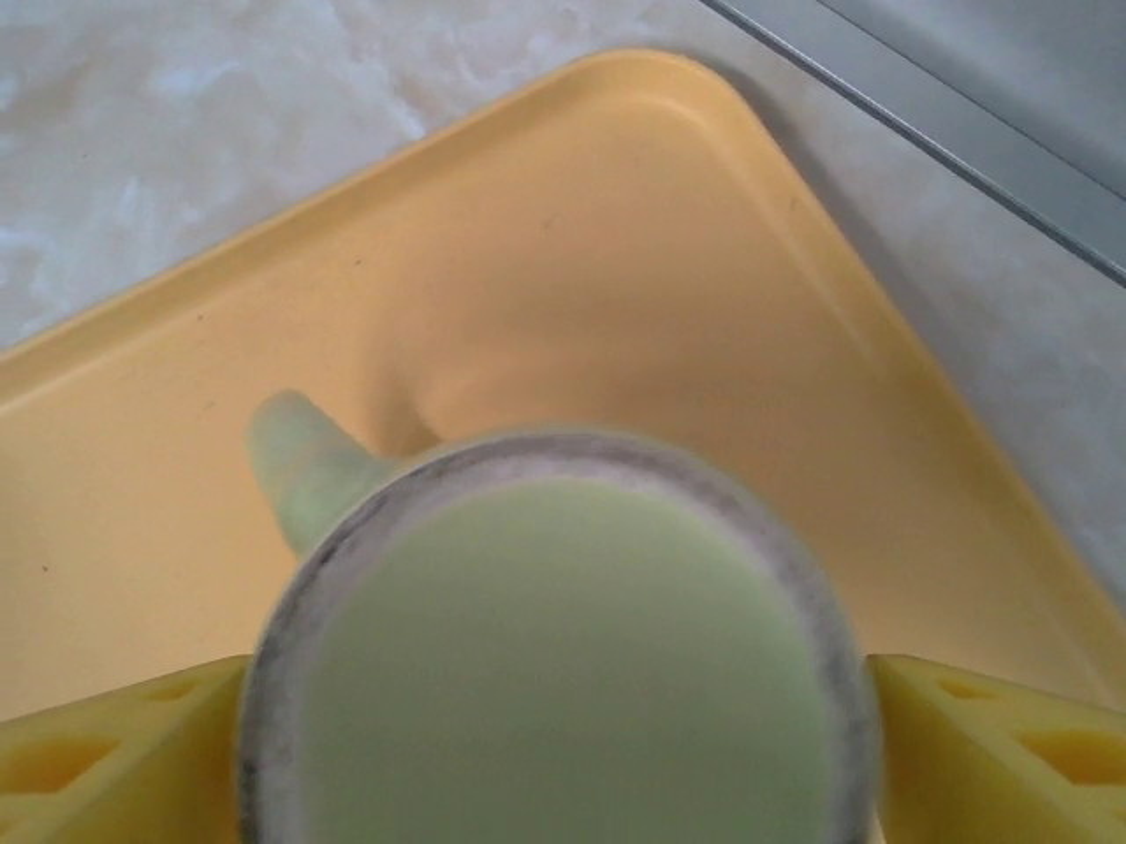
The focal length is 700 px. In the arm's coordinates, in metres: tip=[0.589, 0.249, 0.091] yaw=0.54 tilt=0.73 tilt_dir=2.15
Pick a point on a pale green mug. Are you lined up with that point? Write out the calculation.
Pale green mug: at (537, 637)
Going straight down, the gripper lands at: (568, 690)
Error right in the image ≈ -0.003 m
Error up in the image ≈ 0.007 m
Image right, in the arm's axes = (cos(yaw), sin(yaw)) = (cos(0.54), sin(0.54)) = (0.858, 0.514)
Image up, in the arm's axes = (-sin(yaw), cos(yaw)) = (-0.514, 0.858)
Move = error right × image right + error up × image up = -0.003 × (0.858, 0.514) + 0.007 × (-0.514, 0.858) = (-0.006, 0.004) m
Goal = tip + move = (0.589, 0.249) + (-0.006, 0.004) = (0.583, 0.253) m
Length of the move = √((-0.006)² + 0.004²) = 0.007 m
Lined up (within 0.02 m)? 0.007 < 0.02, so yes
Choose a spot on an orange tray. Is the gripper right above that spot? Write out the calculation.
Orange tray: at (607, 254)
Going straight down, the gripper lands at: (568, 690)
Error right in the image ≈ 0.009 m
Error up in the image ≈ 0.103 m
Image right, in the arm's axes = (cos(yaw), sin(yaw)) = (cos(0.54), sin(0.54)) = (0.858, 0.514)
Image up, in the arm's axes = (-sin(yaw), cos(yaw)) = (-0.514, 0.858)
Move = error right × image right + error up × image up = 0.009 × (0.858, 0.514) + 0.103 × (-0.514, 0.858) = (-0.045, 0.093) m
Goal = tip + move = (0.589, 0.249) + (-0.045, 0.093) = (0.544, 0.342) m
Length of the move = √((-0.045)² + 0.093²) = 0.103 m
Lined up (within 0.02 m)? 0.103 ≥ 0.02, so no
